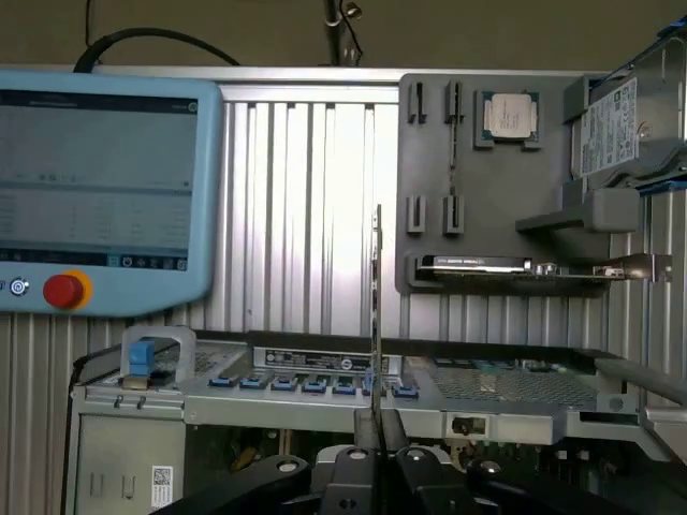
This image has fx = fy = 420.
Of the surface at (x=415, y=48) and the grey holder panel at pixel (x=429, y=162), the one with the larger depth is the surface at (x=415, y=48).
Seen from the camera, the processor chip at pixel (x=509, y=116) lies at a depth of 39.7 cm.
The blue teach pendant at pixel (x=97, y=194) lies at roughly 39.8 cm from the camera.
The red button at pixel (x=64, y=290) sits 37.3 cm from the camera.
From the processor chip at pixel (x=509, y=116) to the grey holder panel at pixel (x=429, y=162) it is 8.5 cm.
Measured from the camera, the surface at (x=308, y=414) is 25.4 cm away.
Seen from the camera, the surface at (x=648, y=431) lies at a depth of 26.2 cm.
